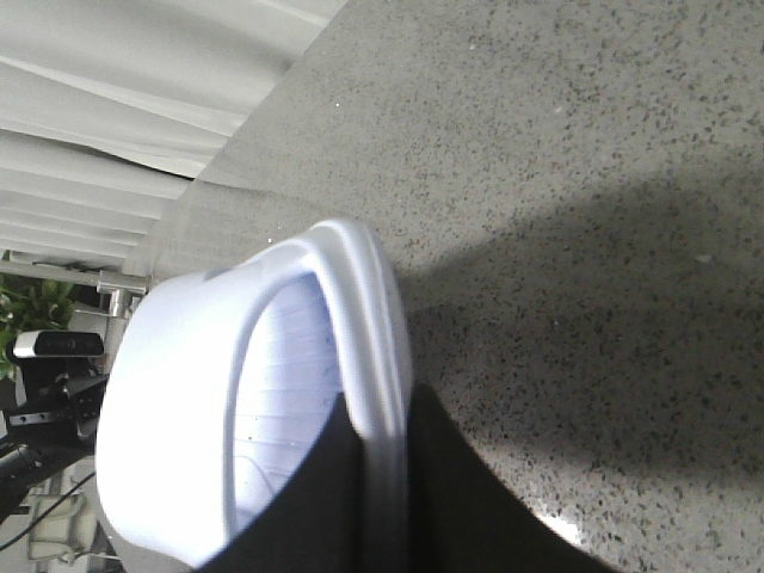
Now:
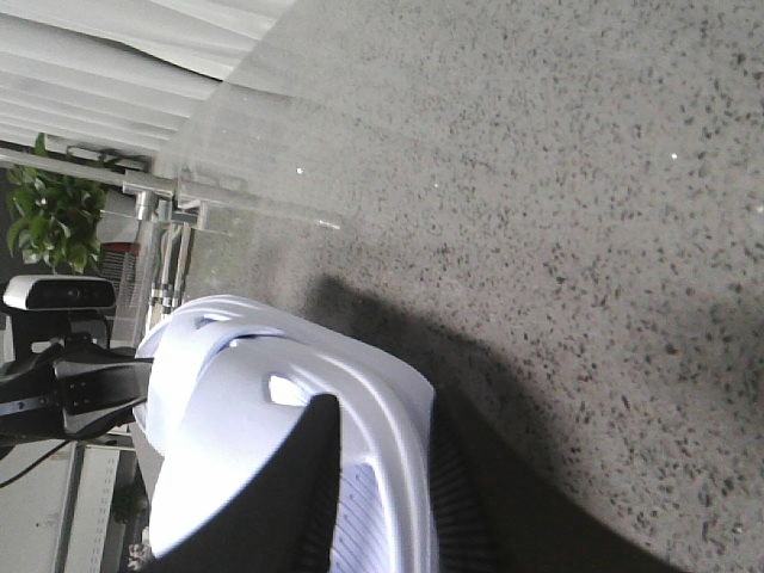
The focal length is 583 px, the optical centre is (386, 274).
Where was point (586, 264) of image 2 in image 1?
[508, 212]
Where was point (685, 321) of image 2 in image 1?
[572, 223]
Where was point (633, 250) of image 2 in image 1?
[535, 191]
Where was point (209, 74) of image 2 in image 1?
[181, 173]
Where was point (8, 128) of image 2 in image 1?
out of view
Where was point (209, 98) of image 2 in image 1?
[180, 197]
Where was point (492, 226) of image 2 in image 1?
[441, 210]
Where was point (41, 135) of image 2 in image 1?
[7, 252]
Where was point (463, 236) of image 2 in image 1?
[421, 226]
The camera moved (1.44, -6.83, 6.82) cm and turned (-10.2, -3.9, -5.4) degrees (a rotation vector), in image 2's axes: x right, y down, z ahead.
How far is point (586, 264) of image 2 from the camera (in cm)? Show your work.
Same point in image 1: (508, 212)
Lens distortion: small
Corrected for the turn = (508, 212) rotated by (10.2, 3.9, 5.4) degrees = (566, 116)
Shift in y = 116 − 264 = -148 px
Pixels from centre = 116 − 274 = -158 px
Depth = (focal length × move down − pixels from centre × move ahead) ÷ shift = (583 × (-6.83) − (-158) × 6.82) ÷ (-148) = (-3981.89 − (-1077.56)) ÷ (-148) = -2904.33 ÷ (-148) = 19.6 cm
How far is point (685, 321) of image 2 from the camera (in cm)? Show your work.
Same point in image 1: (572, 223)
Lens distortion: small
Corrected for the turn = (572, 223) rotated by (10.2, 3.9, 5.4) degrees = (632, 134)
Shift in y = 134 − 321 = -187 px
Pixels from centre = 134 − 274 = -140 px
Depth = (focal length × move down − pixels from centre × move ahead) ÷ shift = (583 × (-6.83) − (-140) × 6.82) ÷ (-187) = (-3981.89 − (-954.8)) ÷ (-187) = -3027.09 ÷ (-187) = 16.2 cm
